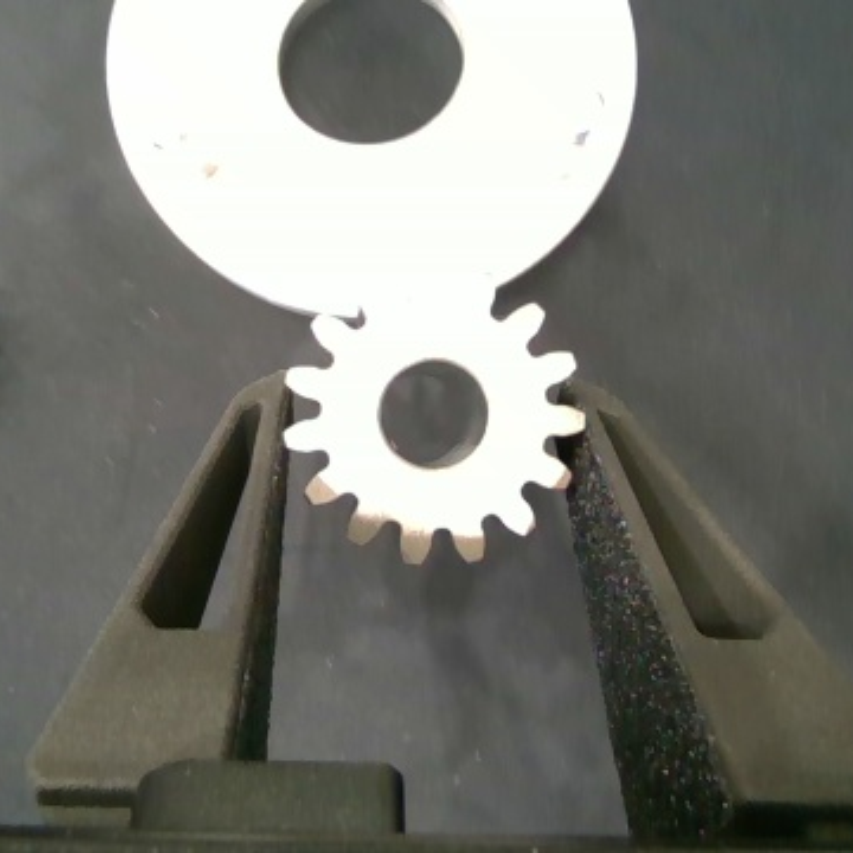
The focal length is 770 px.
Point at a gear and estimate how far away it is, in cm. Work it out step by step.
Position in the image: (430, 498)
Opposite edges: (299, 452), (578, 410)
Size in the image = √((578 - 299)² + (452 - 410)²) = 282 px
Actual size ≈ 3.9 cm
Depth = focal length · actual size / size in the image = 770 · 3.9 / 282 = 10.6 cm
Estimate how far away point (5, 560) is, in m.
0.202
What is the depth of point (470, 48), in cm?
20.4
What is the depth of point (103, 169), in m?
0.211
